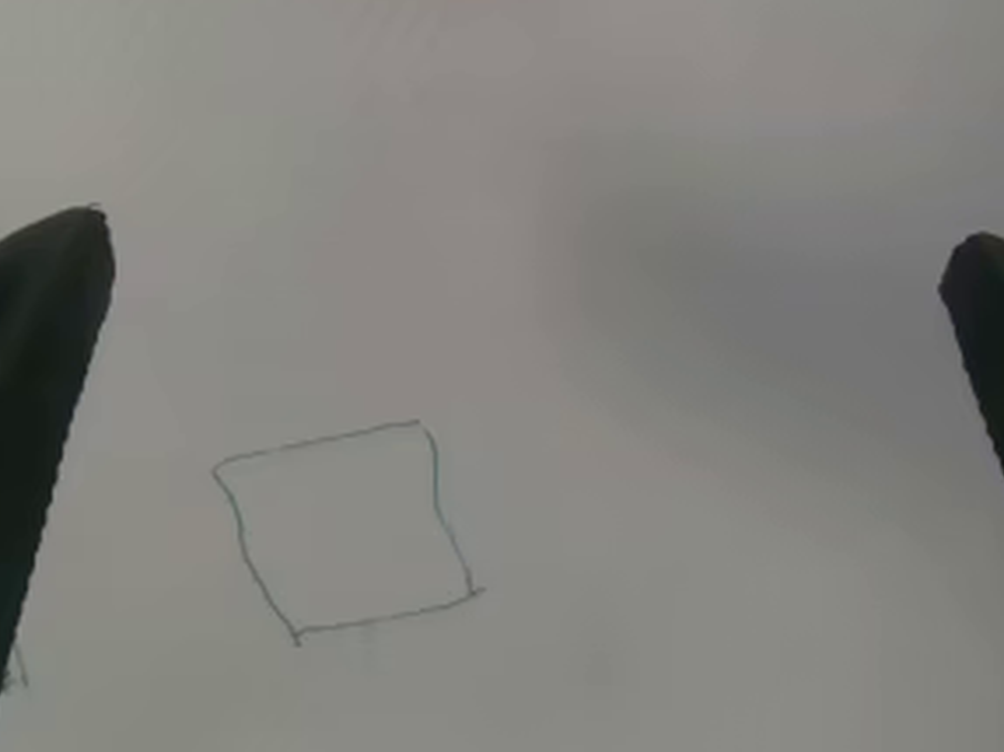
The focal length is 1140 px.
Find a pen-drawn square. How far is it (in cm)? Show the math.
Location: (351, 547)
Endpoints: (244, 554), (442, 508)
Apparent size = √((442 − 244)² + (554 − 508)²) = 203 px
Real size ≈ 4.8 cm
Distance = focal length × real size / apparent size = 1140 × 4.8 / 203 = 27.0 cm
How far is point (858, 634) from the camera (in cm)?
27.2
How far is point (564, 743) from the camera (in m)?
0.280
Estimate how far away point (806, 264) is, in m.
0.249
